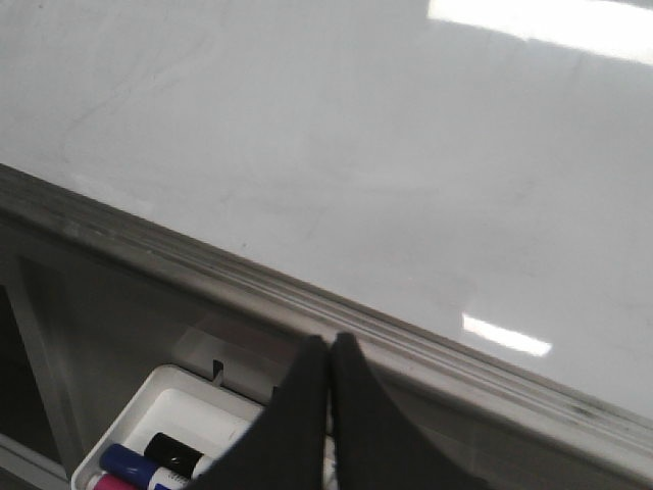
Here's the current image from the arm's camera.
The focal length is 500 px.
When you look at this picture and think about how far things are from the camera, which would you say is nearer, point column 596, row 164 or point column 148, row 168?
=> point column 596, row 164
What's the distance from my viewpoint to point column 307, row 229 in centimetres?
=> 19.0 cm
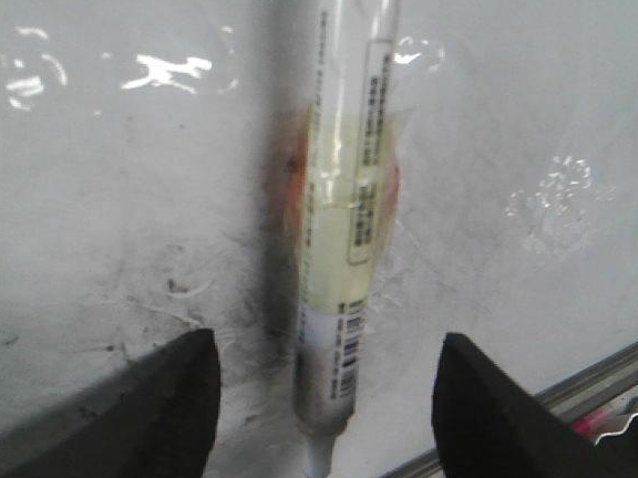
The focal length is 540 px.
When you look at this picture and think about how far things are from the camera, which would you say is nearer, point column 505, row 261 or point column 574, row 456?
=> point column 574, row 456
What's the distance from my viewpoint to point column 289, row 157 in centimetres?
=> 12.6 cm
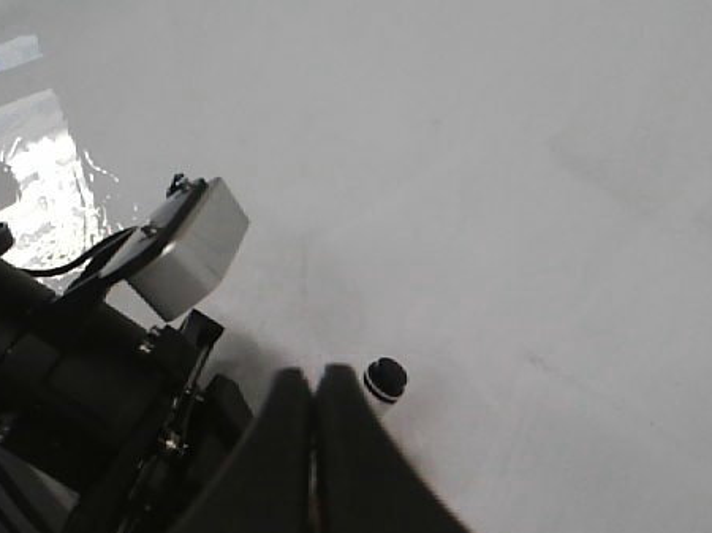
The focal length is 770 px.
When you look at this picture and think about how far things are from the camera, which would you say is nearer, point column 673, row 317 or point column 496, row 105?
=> point column 673, row 317
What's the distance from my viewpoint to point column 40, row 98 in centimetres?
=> 60.5 cm
